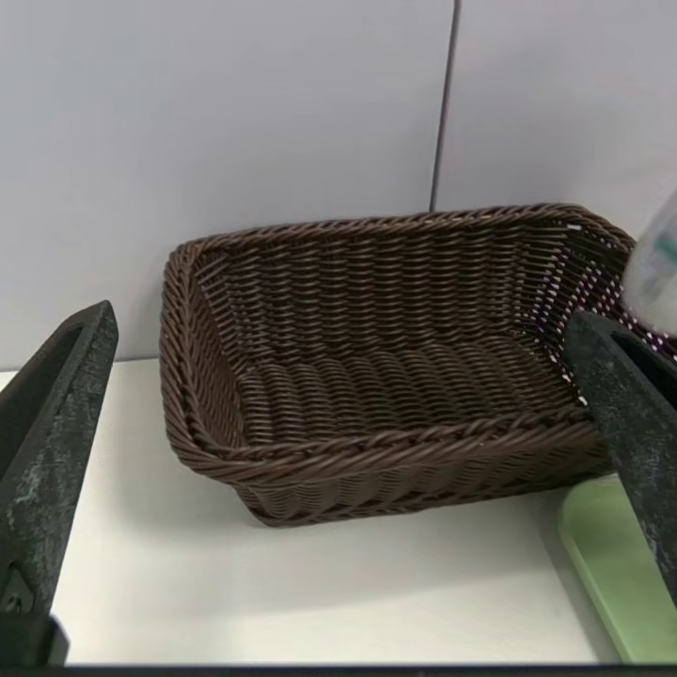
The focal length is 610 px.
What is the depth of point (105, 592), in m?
0.325
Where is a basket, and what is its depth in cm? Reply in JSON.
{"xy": [351, 375], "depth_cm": 43.5}
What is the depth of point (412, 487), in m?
0.336
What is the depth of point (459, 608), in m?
0.310
